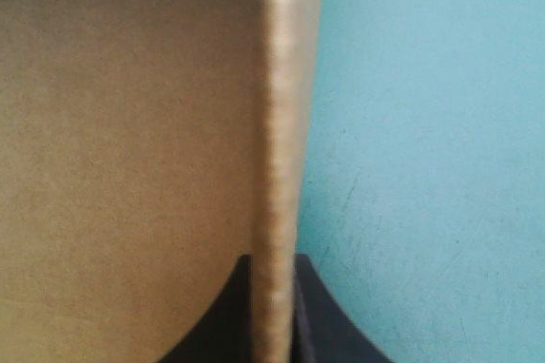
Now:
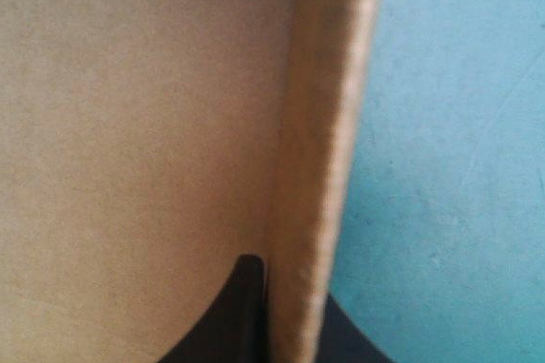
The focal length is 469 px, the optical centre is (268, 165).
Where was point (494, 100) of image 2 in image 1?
[441, 275]
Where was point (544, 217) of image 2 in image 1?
[474, 344]
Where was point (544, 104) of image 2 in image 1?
[468, 280]
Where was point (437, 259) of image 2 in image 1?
out of view
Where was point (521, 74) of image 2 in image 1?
[455, 263]
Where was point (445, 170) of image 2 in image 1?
[417, 311]
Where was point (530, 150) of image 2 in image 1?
[463, 305]
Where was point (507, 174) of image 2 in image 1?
[451, 317]
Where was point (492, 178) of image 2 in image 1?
[443, 318]
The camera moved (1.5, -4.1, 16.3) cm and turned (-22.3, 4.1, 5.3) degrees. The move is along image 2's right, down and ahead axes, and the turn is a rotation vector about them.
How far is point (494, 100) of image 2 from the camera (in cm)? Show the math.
In image 1: (441, 275)
Lens distortion: small
With the camera's turn undone = (441, 275) rotated by (22.3, -4.1, -5.3) degrees = (403, 75)
Parallax in x = 403 − 494 = -91 px
Pixels from centre = 403 − 268 = 135 px
Depth = (focal length × move right − pixels from centre × move ahead) / parallax = (469 × 1.5 − 135 × 16.3) / (-91) = (703.5 − 2200.5) / (-91) = -1497 / (-91) = 16.5 cm
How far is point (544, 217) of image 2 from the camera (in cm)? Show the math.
In image 1: (474, 344)
Lens distortion: small
With the camera's turn undone = (474, 344) rotated by (22.3, -4.1, -5.3) degrees = (430, 135)
Parallax in x = 430 − 544 = -114 px
Pixels from centre = 430 − 268 = 162 px
Depth = (focal length × move right − pixels from centre × move ahead) / parallax = (469 × 1.5 − 162 × 16.3) / (-114) = (703.5 − 2640.6) / (-114) = -1937.1 / (-114) = 17.0 cm
